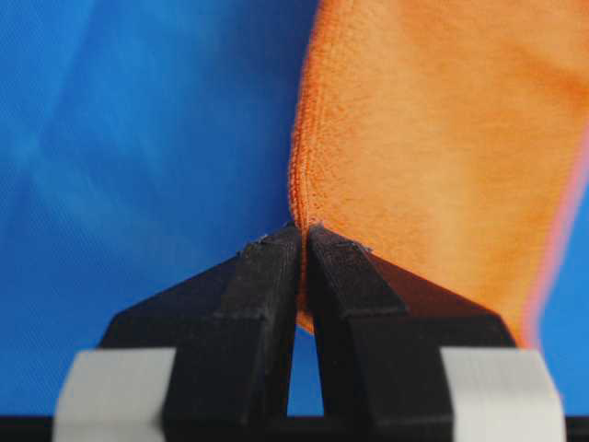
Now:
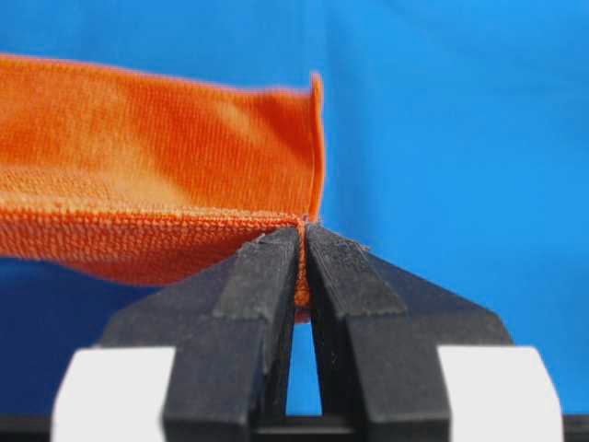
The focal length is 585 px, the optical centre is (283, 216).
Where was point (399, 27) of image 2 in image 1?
out of view
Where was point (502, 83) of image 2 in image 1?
out of view
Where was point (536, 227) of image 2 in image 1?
out of view
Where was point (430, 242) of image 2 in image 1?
out of view
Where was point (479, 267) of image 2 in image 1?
out of view
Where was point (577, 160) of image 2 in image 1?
out of view
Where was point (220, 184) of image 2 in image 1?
out of view
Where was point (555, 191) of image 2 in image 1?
out of view
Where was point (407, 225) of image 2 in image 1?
out of view
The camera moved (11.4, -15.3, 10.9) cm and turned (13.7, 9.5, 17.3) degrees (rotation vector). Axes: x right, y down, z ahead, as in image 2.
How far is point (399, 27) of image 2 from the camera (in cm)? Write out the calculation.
Match in image 1: out of view, so can't triangulate
Estimated depth: about 27.3 cm
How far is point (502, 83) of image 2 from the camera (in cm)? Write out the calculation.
Match in image 1: out of view, so can't triangulate
Estimated depth: about 26.8 cm
